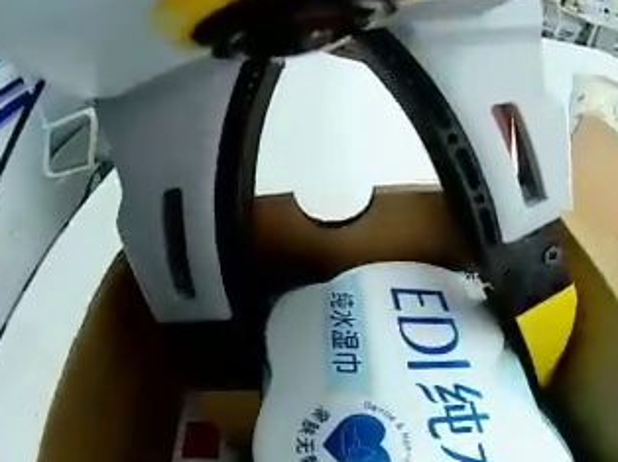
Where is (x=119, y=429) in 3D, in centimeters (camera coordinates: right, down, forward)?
(-6.5, 5.7, 11.2)

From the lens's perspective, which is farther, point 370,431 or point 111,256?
point 111,256

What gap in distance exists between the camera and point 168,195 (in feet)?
0.306

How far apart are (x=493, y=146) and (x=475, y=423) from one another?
65mm

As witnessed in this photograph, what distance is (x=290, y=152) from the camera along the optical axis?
0.402 metres

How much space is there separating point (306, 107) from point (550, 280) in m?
0.459

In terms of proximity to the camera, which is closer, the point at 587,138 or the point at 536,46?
the point at 536,46

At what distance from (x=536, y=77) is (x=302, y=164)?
1.006ft

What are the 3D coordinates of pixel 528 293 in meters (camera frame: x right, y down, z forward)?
(0.058, 0.016, 0.098)

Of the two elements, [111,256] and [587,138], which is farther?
[111,256]

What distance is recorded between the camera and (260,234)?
0.509ft

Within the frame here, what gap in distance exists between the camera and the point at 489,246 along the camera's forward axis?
9.4 cm

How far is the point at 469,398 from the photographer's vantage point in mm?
90

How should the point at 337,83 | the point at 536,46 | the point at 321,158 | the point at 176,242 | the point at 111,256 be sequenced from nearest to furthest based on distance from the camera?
1. the point at 536,46
2. the point at 176,242
3. the point at 111,256
4. the point at 321,158
5. the point at 337,83

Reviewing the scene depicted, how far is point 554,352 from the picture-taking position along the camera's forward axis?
0.106 metres

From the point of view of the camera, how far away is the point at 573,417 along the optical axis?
0.330 ft

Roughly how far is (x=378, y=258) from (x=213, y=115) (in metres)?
0.092

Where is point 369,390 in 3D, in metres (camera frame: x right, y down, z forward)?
(0.013, 0.038, 0.094)

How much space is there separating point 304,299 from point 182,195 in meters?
0.051

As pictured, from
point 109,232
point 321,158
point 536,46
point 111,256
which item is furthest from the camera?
point 321,158

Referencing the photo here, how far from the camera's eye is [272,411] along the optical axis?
3.68 inches

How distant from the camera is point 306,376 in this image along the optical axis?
0.100 metres
